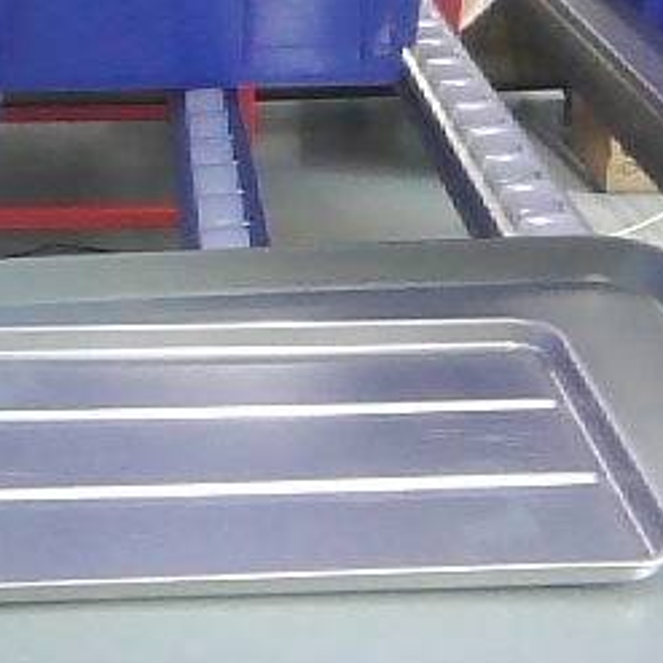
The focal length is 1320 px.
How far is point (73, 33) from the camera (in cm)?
73.9
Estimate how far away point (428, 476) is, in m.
0.412
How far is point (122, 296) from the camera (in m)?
0.528
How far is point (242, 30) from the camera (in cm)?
73.9
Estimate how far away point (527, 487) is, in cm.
40.5
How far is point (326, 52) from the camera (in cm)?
74.7
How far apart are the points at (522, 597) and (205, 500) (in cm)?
9.9
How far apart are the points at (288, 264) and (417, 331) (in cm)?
6.9
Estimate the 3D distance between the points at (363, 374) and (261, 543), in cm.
10.3
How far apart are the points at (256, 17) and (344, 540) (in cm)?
43.6
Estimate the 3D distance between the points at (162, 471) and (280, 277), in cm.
13.8
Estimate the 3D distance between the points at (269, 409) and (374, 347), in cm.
5.6
